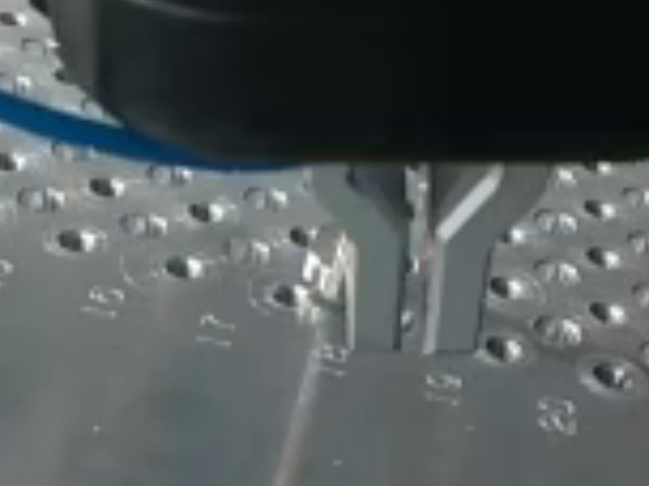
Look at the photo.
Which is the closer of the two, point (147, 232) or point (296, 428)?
point (296, 428)
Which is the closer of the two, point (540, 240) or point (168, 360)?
point (168, 360)
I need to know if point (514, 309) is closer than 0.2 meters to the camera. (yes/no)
no
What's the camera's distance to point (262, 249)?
0.247 meters
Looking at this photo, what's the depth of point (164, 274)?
0.233 meters
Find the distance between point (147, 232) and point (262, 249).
0.022 meters
